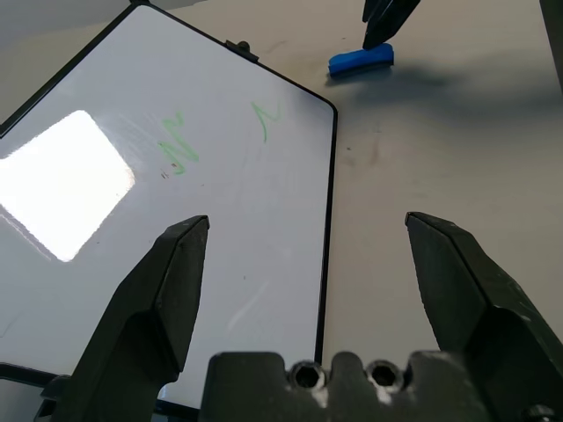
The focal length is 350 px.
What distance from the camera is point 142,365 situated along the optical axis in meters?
0.08

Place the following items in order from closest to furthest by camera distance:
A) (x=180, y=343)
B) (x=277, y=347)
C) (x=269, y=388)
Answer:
(x=269, y=388), (x=180, y=343), (x=277, y=347)

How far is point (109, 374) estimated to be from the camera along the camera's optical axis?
0.217ft

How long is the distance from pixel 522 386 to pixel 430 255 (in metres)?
0.04

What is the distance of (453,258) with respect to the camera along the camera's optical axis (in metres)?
0.09

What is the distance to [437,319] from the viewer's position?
9.4 centimetres

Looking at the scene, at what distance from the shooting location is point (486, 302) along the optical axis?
0.07 m

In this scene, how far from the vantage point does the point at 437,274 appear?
0.10m

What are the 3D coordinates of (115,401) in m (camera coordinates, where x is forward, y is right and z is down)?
(0.067, -0.032, 0.037)

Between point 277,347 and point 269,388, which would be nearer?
point 269,388

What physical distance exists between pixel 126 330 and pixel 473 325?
0.249 feet

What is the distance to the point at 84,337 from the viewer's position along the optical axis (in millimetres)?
149

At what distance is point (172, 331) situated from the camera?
0.09 metres

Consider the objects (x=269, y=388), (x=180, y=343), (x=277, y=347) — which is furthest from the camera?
(x=277, y=347)

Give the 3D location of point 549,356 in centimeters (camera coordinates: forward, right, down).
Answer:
(6.2, 4.8, 2.6)

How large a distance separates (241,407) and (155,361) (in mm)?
40

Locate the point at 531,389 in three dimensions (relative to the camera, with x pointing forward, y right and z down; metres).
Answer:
(0.065, 0.047, 0.034)

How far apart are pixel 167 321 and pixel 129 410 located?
19 mm

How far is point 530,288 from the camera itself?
0.20 metres

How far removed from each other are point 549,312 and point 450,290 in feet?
0.49

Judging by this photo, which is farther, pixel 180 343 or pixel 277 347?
pixel 277 347
